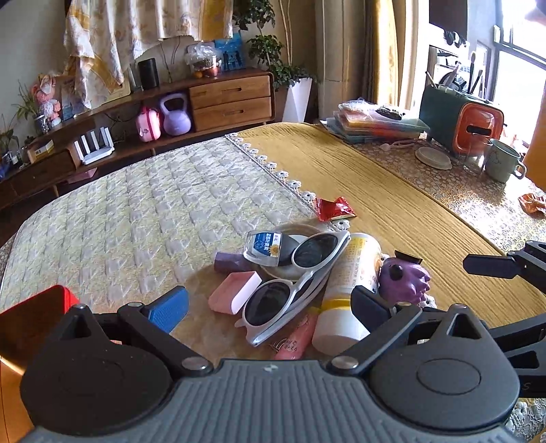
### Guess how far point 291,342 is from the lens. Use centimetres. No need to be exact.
Somewhere near 18 cm.

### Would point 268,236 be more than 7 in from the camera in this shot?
yes

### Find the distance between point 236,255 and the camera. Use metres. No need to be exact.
Somewhere near 0.26 m.

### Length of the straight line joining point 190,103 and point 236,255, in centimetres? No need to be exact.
About 140 cm apart.

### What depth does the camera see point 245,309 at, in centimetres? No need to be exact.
20 cm or so.

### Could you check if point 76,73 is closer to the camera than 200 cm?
yes

